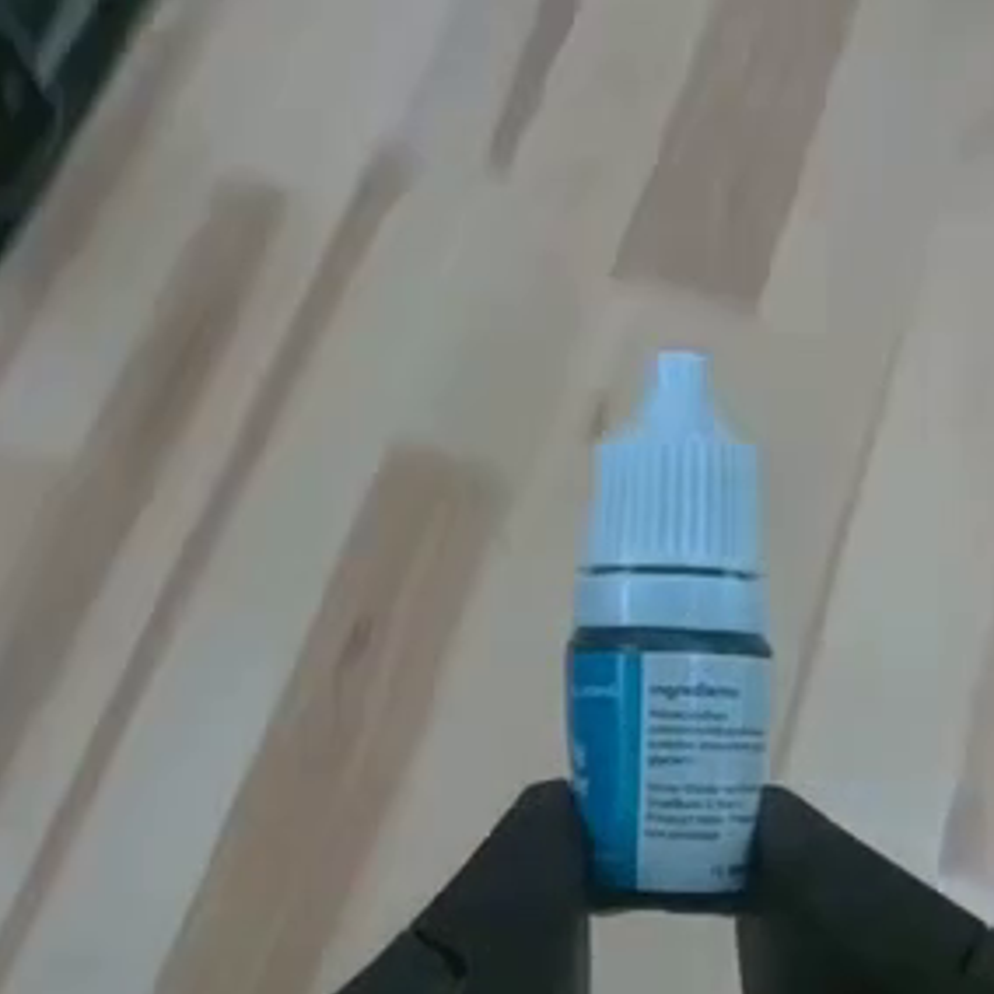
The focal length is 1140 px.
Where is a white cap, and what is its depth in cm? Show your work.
Position in the image: (673, 467)
Edge pixels: (597, 458), (757, 465)
Apparent size = √((757 − 597)² + (465 − 458)²) = 160 px
Real size ≈ 1.5 cm
Distance from the camera = focal length × real size ÷ apparent size = 1140 × 1.5 ÷ 160 = 10.7 cm
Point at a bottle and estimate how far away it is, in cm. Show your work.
Position in the image: (666, 645)
Edge pixels: (670, 355), (670, 894)
Apparent size = 894 − 355 = 539 px
Real size ≈ 4.9 cm
Distance from the camera = focal length × real size ÷ apparent size = 1140 × 4.9 ÷ 539 = 10.4 cm
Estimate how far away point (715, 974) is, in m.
0.280
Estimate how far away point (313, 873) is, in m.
0.289
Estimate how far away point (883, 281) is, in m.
0.347
